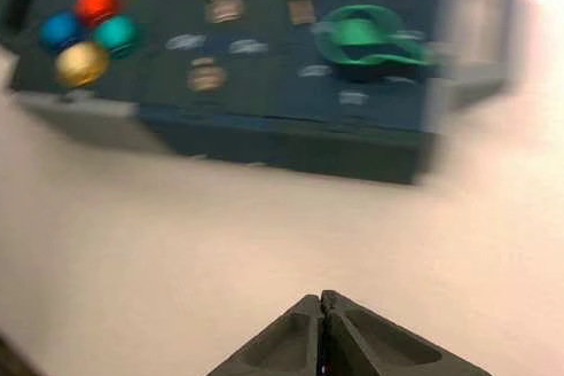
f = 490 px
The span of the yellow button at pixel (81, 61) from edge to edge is 36 mm.
